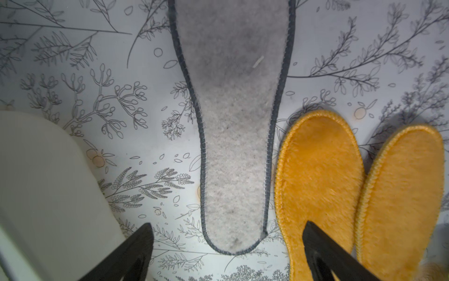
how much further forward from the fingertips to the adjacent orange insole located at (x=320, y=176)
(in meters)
0.041 m
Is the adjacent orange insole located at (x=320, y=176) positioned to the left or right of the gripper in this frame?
right
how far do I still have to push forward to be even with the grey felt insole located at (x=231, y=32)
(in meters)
0.066 m
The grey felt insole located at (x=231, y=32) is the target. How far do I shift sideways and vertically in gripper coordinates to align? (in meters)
right: 0.003 m, up: 0.102 m
